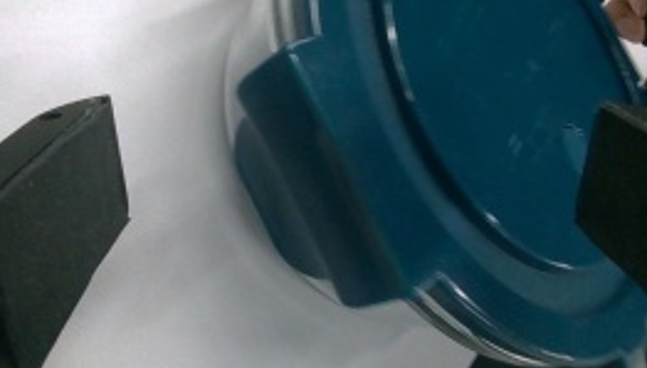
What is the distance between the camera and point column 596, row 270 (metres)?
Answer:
0.14 m.
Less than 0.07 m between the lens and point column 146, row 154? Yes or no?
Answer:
No.
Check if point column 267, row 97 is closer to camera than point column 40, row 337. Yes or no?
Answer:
No.
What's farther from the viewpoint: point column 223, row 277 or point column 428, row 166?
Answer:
Point column 223, row 277.
